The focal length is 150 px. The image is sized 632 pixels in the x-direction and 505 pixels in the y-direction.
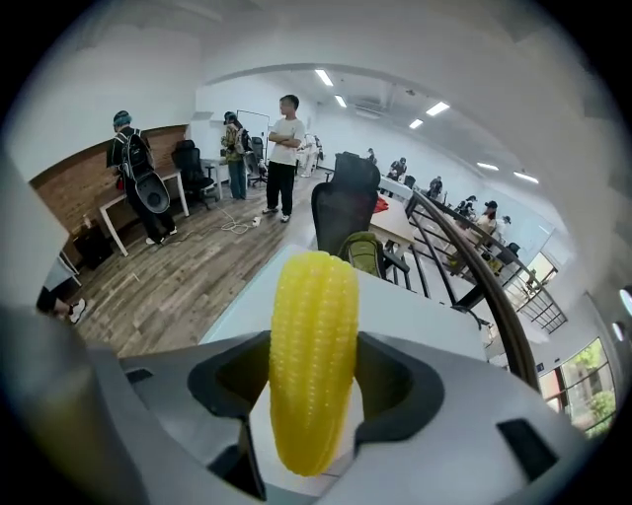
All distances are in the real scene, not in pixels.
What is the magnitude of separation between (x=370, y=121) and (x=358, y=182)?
6039 millimetres

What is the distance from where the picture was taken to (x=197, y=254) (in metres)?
1.417

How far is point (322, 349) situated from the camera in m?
0.074

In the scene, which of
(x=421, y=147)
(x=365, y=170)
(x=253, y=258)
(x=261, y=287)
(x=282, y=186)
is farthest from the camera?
(x=421, y=147)

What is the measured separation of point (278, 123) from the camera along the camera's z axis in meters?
1.457

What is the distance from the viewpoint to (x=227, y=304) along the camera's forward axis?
111.5 centimetres

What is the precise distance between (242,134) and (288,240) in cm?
189.0

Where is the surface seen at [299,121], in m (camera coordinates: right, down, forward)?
(-0.209, -1.647, 1.454)

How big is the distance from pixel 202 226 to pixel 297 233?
1359 mm

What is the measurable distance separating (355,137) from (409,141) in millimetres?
2017

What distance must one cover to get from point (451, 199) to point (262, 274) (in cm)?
730.2

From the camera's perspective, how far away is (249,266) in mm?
1465

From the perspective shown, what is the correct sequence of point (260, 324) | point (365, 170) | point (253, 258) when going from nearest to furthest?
point (260, 324) → point (365, 170) → point (253, 258)

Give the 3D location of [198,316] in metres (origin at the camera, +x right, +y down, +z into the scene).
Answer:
(-0.946, 0.477, 0.975)

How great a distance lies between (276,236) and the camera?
1.933 metres

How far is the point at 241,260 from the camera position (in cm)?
150.2

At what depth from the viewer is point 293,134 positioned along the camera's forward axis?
4.944 feet

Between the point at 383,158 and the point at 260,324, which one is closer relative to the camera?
the point at 260,324

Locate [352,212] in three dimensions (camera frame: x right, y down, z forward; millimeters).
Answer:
(189, -239, 776)

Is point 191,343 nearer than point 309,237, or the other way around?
point 191,343

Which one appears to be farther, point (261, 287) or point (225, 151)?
point (225, 151)

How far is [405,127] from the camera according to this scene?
3956 millimetres

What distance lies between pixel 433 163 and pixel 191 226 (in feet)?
24.108
